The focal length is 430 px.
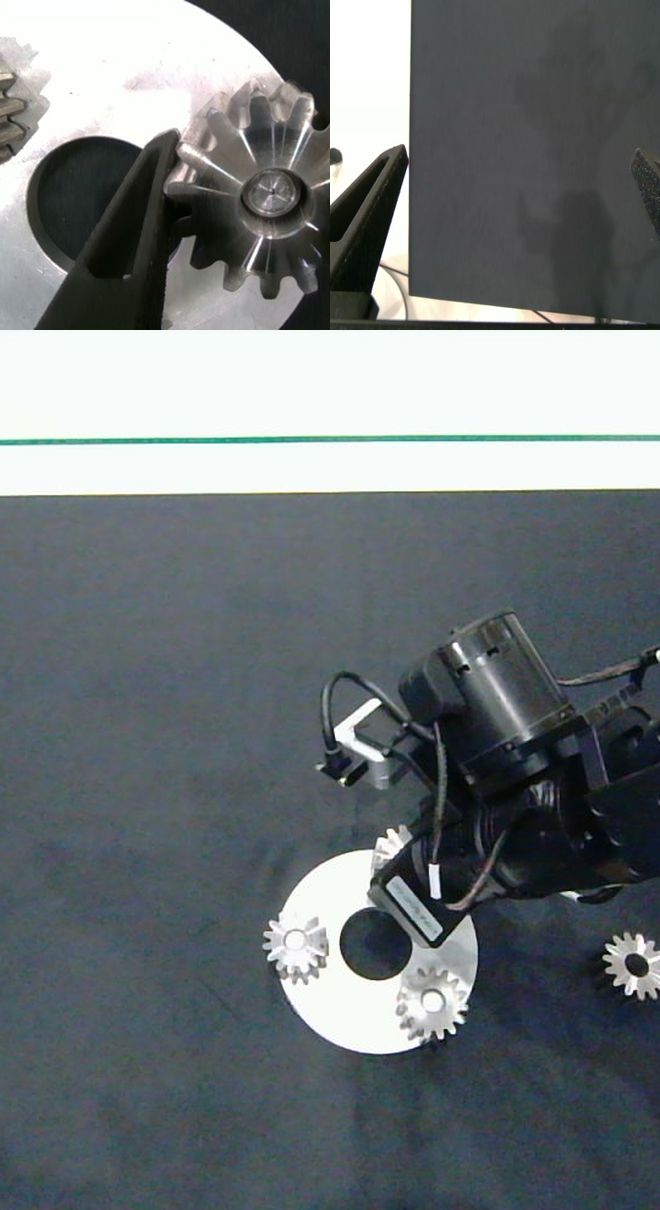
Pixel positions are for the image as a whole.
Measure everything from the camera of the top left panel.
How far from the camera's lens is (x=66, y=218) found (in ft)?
0.49

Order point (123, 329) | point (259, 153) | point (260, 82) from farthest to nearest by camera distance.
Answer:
1. point (260, 82)
2. point (259, 153)
3. point (123, 329)

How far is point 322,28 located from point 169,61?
4.4cm

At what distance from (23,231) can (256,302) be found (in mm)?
78

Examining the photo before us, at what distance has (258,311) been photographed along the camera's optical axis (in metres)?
0.14

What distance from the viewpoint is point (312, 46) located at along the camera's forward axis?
0.388ft

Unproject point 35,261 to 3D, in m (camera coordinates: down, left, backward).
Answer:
(0.032, 0.041, -0.146)

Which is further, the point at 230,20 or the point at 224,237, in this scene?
the point at 230,20

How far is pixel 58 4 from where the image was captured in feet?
0.40

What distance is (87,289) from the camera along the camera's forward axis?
75 millimetres

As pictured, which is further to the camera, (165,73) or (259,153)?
(165,73)

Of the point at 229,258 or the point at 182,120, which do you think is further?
the point at 182,120

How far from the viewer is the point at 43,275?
0.15 meters

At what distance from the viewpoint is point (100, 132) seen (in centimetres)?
13.1

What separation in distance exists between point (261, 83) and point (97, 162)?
2.29 inches

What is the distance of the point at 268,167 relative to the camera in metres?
0.09

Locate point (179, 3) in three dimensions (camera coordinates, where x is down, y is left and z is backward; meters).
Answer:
(-0.044, -0.005, -0.116)

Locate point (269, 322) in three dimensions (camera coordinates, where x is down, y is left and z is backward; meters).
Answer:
(0.052, -0.034, -0.136)

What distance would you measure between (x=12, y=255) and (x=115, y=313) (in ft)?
0.28

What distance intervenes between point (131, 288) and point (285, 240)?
3.6 centimetres

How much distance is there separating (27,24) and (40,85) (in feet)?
0.06

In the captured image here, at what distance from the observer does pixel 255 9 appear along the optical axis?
11.9 centimetres

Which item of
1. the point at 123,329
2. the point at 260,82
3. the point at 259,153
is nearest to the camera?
the point at 123,329
